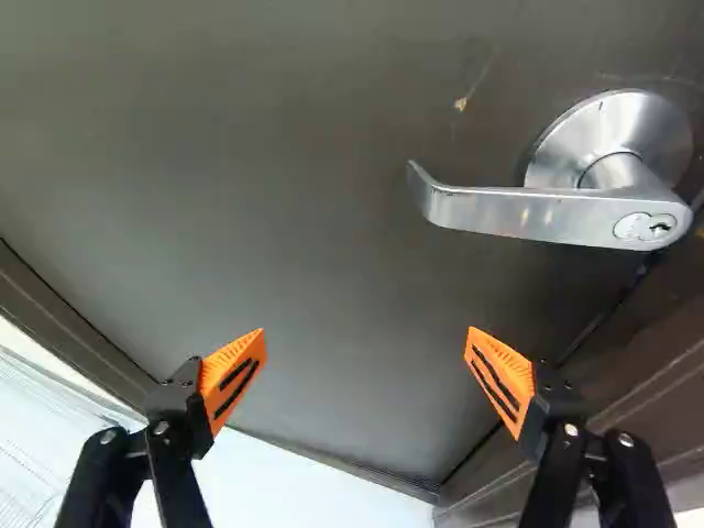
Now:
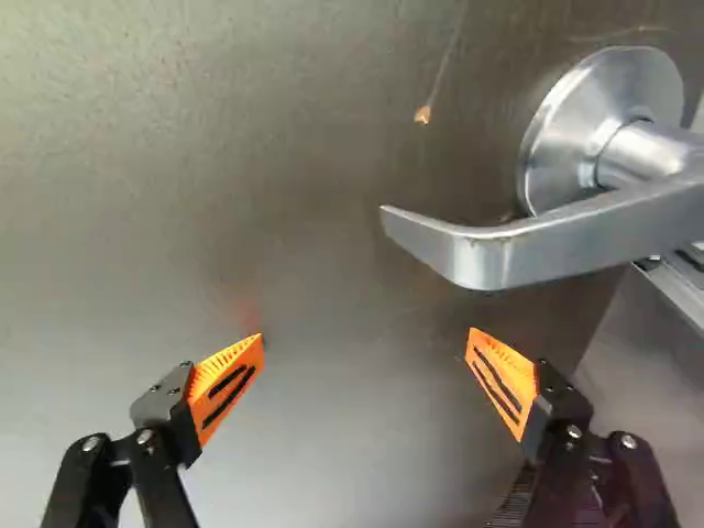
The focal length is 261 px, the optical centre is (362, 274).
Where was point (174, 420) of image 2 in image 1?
on the gripper
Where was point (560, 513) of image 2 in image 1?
on the gripper
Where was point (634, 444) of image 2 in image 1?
on the gripper
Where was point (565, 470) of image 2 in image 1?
on the gripper
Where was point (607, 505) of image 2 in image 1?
on the gripper
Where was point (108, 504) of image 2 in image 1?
on the gripper
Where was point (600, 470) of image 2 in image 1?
on the gripper
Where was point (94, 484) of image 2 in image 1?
on the gripper
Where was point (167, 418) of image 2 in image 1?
on the gripper
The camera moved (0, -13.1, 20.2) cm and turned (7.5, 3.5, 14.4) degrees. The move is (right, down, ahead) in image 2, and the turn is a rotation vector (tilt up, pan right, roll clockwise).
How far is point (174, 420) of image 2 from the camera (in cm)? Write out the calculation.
In image 1: it moves with the camera, so can't triangulate
Depth by eye: about 10.3 cm
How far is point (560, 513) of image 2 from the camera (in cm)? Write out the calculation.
In image 1: it moves with the camera, so can't triangulate
Depth by eye: about 7.5 cm
